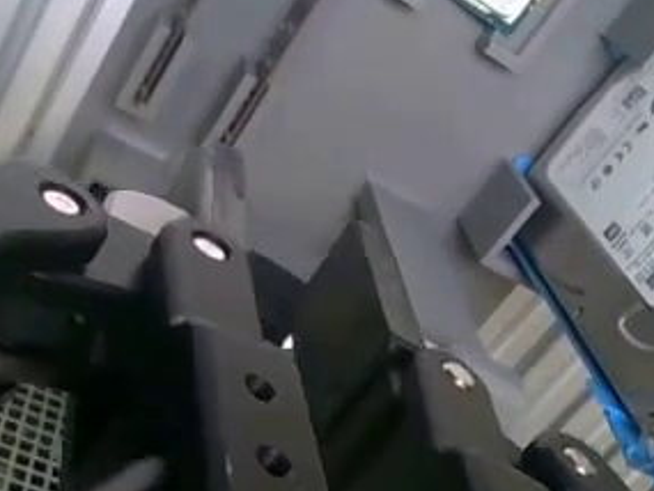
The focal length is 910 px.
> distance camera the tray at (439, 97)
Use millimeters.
365 mm
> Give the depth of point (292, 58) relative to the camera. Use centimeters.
35.0 cm
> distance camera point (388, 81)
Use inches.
14.1 in
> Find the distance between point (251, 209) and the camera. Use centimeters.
38.0 cm
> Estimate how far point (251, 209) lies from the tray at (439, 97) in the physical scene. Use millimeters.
89 mm
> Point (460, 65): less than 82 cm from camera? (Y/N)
Y
